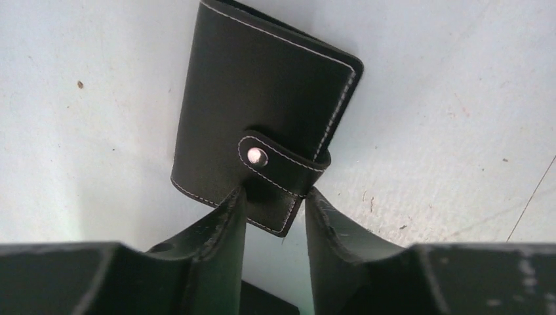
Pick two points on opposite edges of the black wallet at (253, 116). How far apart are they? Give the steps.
Actual size ≈ 6.9 cm
Opposite edges: (186, 87), (326, 149)
Apparent size = √((326 − 186)² + (149 − 87)²) = 153 px
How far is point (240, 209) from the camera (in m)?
0.118
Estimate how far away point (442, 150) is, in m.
0.127
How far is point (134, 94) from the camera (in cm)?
16.1
